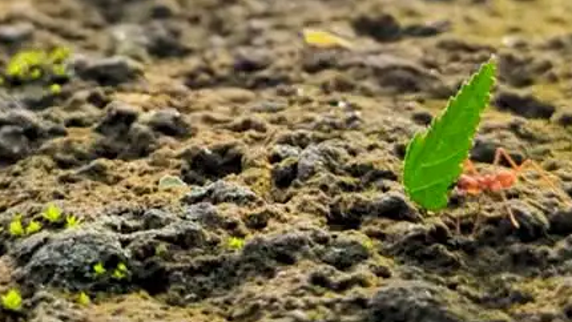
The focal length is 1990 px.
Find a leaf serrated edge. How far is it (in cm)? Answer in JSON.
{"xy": [435, 127], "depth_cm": 14.9}
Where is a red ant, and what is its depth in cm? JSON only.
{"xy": [499, 177], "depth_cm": 15.3}
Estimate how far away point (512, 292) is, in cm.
14.5
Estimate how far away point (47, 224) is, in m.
0.151
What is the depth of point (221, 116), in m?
0.165
